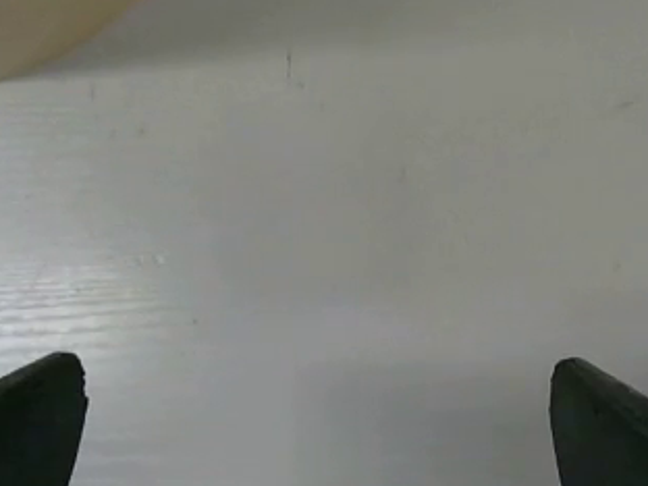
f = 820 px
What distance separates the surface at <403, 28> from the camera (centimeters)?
The camera is 29.7cm from the surface at <403, 28>.
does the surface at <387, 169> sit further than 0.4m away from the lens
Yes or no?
no
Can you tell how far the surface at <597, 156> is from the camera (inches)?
Roughly 11.5in from the viewpoint.
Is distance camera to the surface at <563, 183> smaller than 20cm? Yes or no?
no
